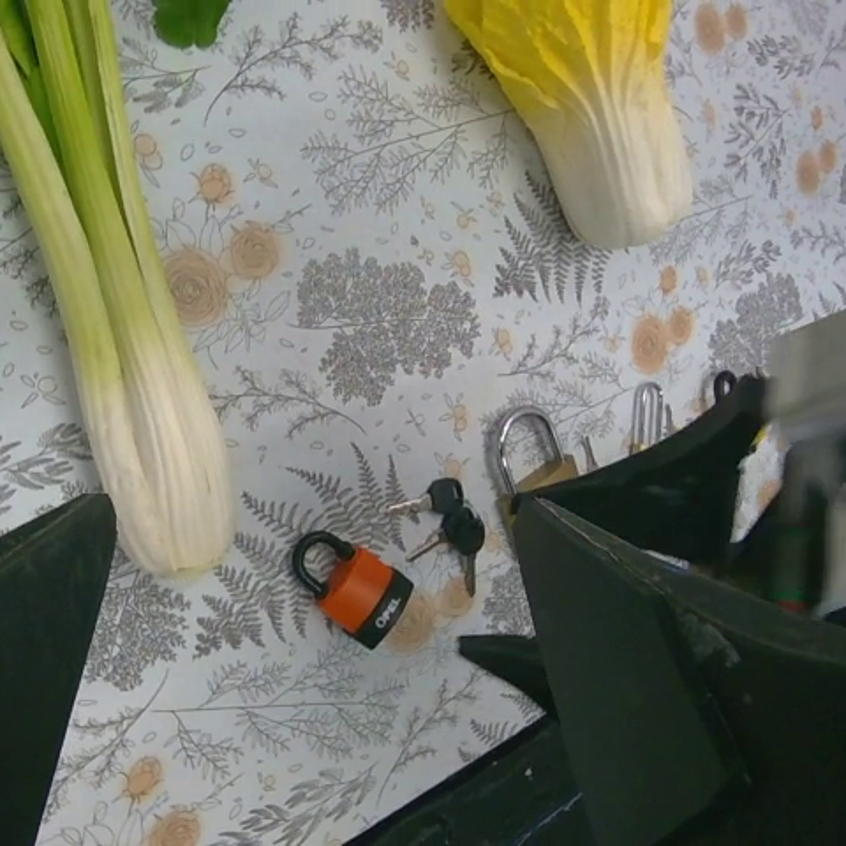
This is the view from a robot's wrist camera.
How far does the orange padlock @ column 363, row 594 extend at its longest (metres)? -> 0.072 metres.
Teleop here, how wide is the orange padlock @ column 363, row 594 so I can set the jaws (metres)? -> 0.042 metres.
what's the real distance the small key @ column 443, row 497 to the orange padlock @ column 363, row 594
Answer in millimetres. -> 86 millimetres.
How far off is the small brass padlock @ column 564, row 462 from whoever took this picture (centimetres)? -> 47.1 centimetres.
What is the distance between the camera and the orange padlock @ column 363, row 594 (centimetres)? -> 38.2 centimetres.
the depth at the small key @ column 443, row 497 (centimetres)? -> 43.0 centimetres.
